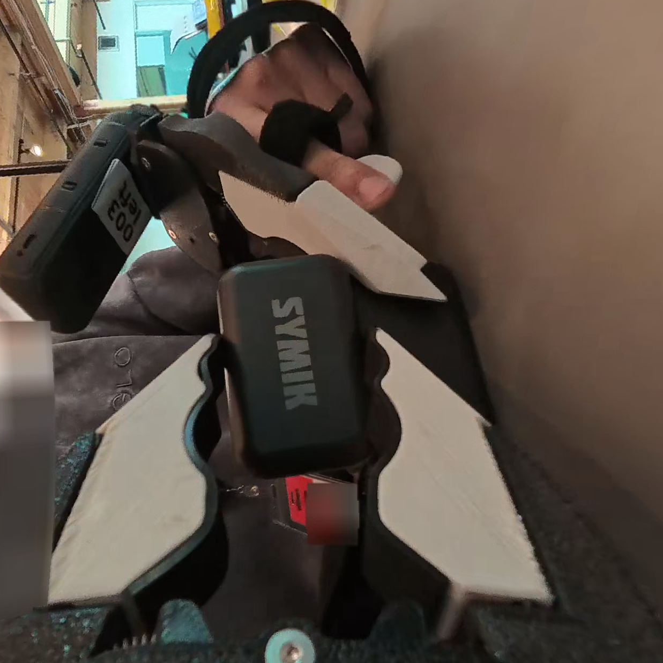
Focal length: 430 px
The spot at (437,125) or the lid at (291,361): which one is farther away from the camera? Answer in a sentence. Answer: The more distant is the spot at (437,125).
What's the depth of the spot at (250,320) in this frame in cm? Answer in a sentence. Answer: It's roughly 13.8 cm from the lens.
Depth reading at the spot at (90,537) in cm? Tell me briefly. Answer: 6.3 cm from the camera.
